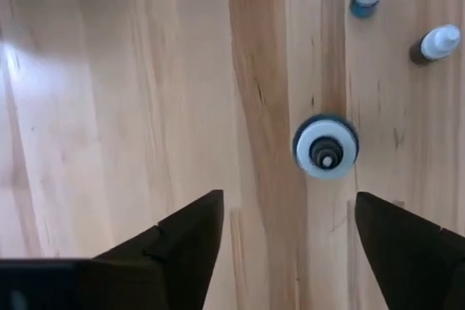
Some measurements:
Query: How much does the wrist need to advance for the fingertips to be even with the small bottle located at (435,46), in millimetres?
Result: Around 82 millimetres
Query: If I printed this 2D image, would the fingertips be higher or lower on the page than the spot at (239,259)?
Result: Higher
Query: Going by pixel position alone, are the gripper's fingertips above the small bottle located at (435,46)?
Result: No
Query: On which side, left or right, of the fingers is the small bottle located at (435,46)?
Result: Right
